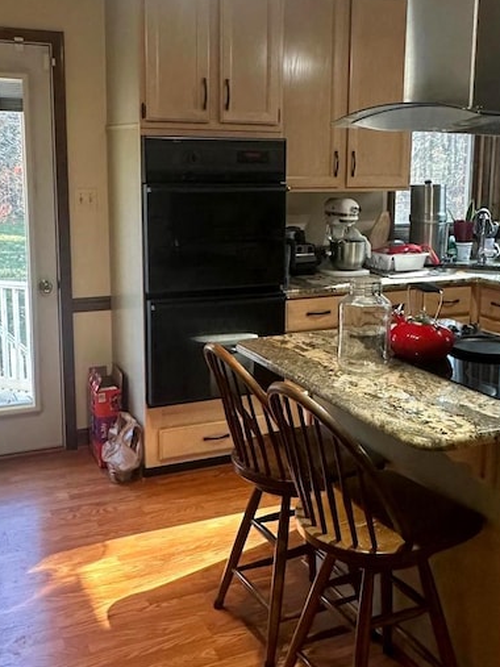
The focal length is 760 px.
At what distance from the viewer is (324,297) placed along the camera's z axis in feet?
13.1

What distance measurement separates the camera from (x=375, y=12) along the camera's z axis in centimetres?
414

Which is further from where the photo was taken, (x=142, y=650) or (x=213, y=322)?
(x=213, y=322)

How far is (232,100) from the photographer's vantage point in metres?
3.62

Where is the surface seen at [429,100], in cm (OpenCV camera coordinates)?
(57, -74, 238)

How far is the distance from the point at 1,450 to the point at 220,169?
74.3 inches

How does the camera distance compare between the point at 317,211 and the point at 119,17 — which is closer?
the point at 119,17

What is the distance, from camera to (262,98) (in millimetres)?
3691

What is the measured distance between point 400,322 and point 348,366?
26cm

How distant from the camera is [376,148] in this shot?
14.2 feet

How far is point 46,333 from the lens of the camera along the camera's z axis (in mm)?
4102

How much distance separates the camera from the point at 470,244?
496 centimetres

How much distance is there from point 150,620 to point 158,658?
0.21m

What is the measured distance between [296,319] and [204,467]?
905mm

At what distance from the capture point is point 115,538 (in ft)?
10.7

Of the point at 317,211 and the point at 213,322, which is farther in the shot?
the point at 317,211

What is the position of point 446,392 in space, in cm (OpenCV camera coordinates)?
(55, 16, 210)

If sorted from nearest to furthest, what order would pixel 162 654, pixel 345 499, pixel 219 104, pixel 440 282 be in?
1. pixel 345 499
2. pixel 162 654
3. pixel 219 104
4. pixel 440 282

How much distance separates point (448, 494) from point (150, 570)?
1.34m

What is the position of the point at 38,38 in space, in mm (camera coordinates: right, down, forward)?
(-1046, -1465, 3791)

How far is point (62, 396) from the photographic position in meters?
4.20

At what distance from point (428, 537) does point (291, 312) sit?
209cm

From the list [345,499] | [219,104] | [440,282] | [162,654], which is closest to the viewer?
[345,499]
